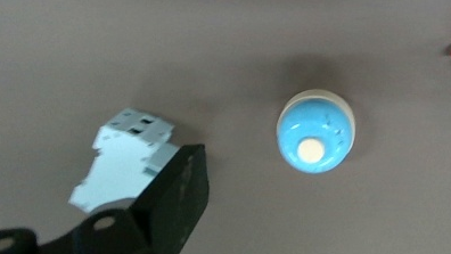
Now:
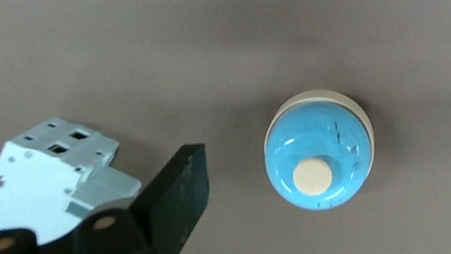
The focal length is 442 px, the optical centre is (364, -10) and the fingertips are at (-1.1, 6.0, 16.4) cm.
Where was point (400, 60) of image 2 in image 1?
[374, 69]
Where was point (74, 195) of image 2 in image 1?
[148, 162]
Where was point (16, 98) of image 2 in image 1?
[101, 95]
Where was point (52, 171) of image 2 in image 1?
[133, 146]
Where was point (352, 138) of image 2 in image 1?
[338, 124]
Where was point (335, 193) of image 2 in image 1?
[326, 161]
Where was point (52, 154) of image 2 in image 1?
[133, 134]
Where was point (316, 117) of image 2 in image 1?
[313, 110]
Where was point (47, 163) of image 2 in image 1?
[129, 140]
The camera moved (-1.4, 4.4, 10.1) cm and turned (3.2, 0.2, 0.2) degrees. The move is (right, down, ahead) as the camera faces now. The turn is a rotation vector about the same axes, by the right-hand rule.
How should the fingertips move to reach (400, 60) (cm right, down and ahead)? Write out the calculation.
In image 1: (374, 69)
Lens distortion: small
Corrected for the turn = (374, 69) rotated by (-3.2, -0.2, -0.2) degrees = (373, 95)
Parallax in y = 95 - 60 = 35 px
Pixels from centre = 95 - (-10) = 105 px
Depth = (focal length · move down - pixels from centre · move ahead) / parallax = (442 · 4.4 - 105 · 10.1) / 35 = (1944.8 - 1060.5) / 35 = 884.3 / 35 = 25.3 cm
Right of the camera = (x - centre x) · depth / focal length = (400 - 364) · 25.3 / 442 = 2.1 cm
Down from the camera = (y - centre y) · depth / focal length = (60 - (-10)) · 25.3 / 442 = 4.0 cm
Offset = (right, down, depth) - fingertips = (2.1, 4.0, 25.3) - (-1.1, 6.0, 16.4) = (3.2, -2.0, 8.9) cm
Would closing now pinch that exact spot? no
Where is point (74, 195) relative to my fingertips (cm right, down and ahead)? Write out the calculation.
In image 1: (148, 162)
Lens distortion: small
Corrected for the turn = (148, 162) rotated by (-3.2, -0.2, -0.2) degrees = (142, 192)
Parallax in x = 142 - 74 = 68 px
Pixels from centre = 142 - 364 = -222 px
Depth = (focal length · move right - pixels from centre · move ahead) / parallax = (442 · (-1.4) - (-222) · 10.1) / 68 = (-618.8 - (-2242.2)) / 68 = 1623.4 / 68 = 23.9 cm
Right of the camera ≈ -15.9 cm
Down from the camera ≈ 11.2 cm
Offset = (right, down, depth) - fingertips = (-15.9, 11.2, 23.9) - (-1.1, 6.0, 16.4) = (-14.8, 5.2, 7.5) cm
Would closing now pinch that exact spot? no
